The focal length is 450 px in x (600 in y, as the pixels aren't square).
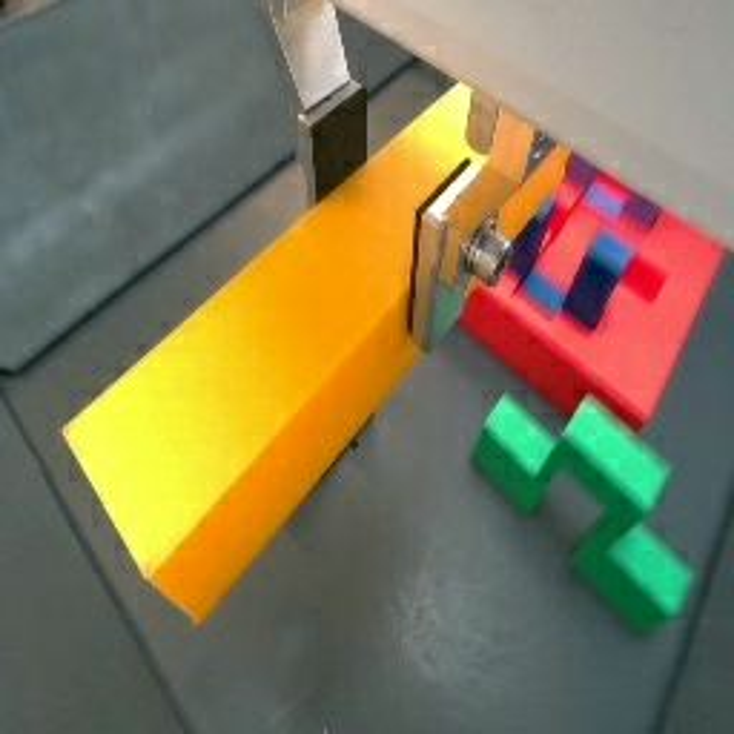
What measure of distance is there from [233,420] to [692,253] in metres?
0.492

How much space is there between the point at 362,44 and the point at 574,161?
32.6cm

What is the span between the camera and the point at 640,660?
330 mm

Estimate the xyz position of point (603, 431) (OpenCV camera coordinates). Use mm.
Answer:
(165, 33, 299)

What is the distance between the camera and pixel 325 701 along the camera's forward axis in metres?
0.315

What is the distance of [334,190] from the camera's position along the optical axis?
16.6cm

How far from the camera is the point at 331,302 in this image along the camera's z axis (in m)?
0.136

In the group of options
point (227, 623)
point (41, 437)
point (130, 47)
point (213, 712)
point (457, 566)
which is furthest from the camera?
point (130, 47)

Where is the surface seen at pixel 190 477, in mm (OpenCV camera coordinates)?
(-42, 21, 111)

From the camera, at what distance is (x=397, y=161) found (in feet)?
0.544

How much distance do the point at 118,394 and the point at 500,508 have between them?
329 millimetres

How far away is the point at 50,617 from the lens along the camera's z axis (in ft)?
1.016

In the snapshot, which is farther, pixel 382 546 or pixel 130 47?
pixel 130 47

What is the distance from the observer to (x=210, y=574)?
0.124 m

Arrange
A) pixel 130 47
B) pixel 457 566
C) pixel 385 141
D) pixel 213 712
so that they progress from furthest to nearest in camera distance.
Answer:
pixel 385 141 → pixel 130 47 → pixel 457 566 → pixel 213 712

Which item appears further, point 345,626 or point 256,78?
point 256,78

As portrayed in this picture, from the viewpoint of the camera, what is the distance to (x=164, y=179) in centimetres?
49.3

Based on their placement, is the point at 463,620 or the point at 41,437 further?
the point at 41,437

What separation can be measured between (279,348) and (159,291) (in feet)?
1.320

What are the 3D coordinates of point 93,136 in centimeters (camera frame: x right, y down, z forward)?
(-27.3, -17.8, 45.6)

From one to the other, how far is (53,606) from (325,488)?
8.16 inches

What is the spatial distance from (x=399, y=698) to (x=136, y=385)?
0.907 ft

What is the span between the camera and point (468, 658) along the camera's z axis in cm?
32.9
